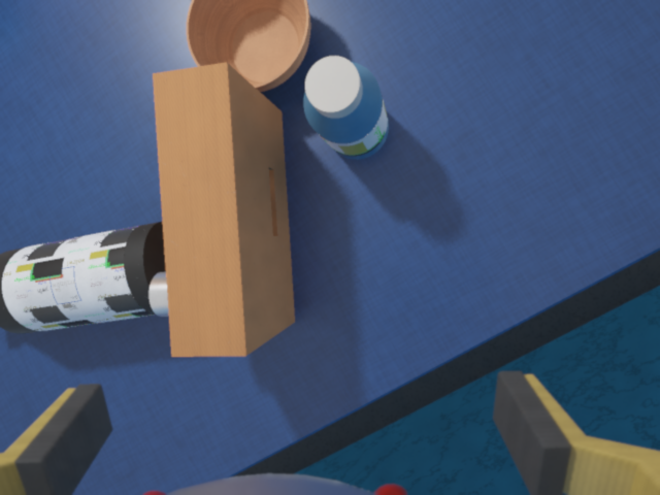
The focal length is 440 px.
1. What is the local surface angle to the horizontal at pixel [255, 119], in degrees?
90
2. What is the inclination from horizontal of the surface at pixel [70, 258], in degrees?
29
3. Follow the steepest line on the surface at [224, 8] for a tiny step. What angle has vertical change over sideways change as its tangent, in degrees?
62
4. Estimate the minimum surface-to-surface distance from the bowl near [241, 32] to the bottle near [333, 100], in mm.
28
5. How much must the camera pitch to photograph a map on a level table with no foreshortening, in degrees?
11
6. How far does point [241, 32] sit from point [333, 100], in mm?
157
